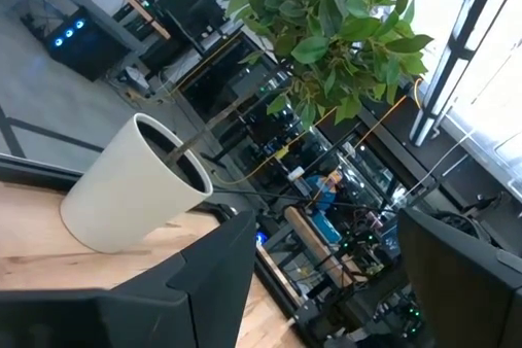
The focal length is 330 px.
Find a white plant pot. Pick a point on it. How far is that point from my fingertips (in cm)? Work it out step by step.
Where the fingertips would meet: at (325, 224), depth ≈ 11.0 cm
White plant pot: at (132, 187), depth ≈ 36.8 cm
Forward = object depth - fingertip depth = 36.8 - 11.0 = 25.8 cm
Right of the fingertips ≈ -19.0 cm
Down from the fingertips ≈ 0.5 cm
Distance = √(forward² + right² + down²) = √(25.8² + (-19.0)² + 0.5²) = 32.0 cm
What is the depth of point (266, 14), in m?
0.340
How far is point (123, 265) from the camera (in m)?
0.416
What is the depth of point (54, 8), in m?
3.275
